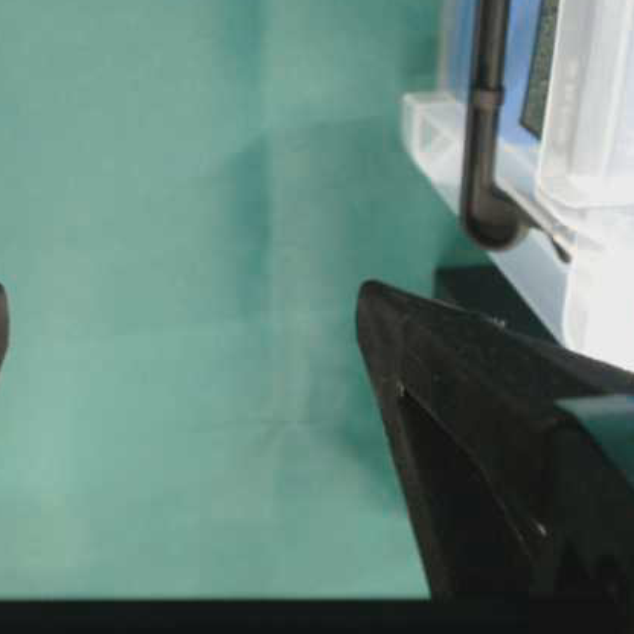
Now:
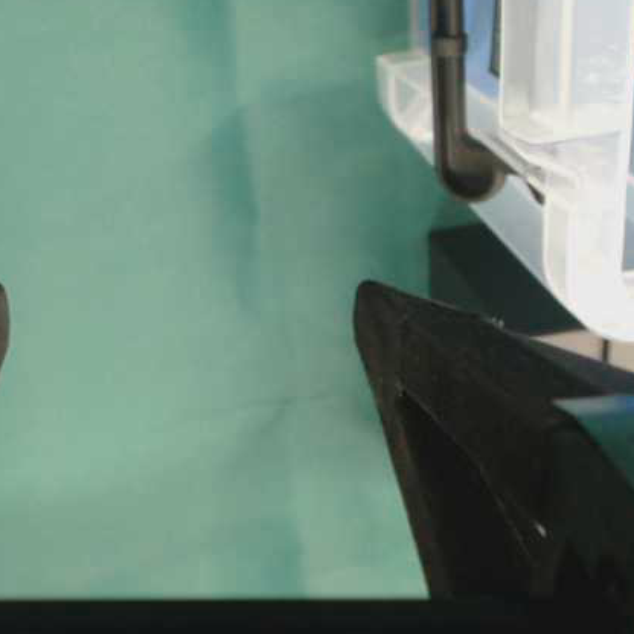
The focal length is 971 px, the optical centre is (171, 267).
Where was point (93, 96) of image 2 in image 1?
[121, 107]
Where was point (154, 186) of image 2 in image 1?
[172, 201]
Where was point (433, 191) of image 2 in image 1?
[448, 231]
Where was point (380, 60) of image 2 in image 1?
[406, 98]
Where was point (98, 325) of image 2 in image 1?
[102, 332]
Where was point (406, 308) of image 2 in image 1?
on the gripper
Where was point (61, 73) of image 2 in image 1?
[92, 82]
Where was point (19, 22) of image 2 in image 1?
[55, 27]
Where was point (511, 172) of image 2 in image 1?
[535, 227]
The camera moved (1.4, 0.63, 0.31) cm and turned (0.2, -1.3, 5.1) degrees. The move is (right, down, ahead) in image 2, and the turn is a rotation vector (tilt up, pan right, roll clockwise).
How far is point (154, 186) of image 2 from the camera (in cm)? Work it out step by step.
Same point in image 1: (172, 201)
Lens distortion: small
Without the rotation = (172, 201) rotated by (-0.2, 1.3, -5.1) degrees = (188, 204)
Shift in x = 188 - 154 = 34 px
Pixels from centre = 188 - 171 = 17 px
Depth = (focal length * move right - pixels from centre * move ahead) / shift = (971 * 1.4 - 17 * 0.31) / 34 = (1359.4 - 5.27) / 34 = 1354.13 / 34 = 39.8 cm
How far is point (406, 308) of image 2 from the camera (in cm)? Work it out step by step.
Same point in image 1: it moves with the camera, so can't triangulate
Depth by eye ~ 14.2 cm
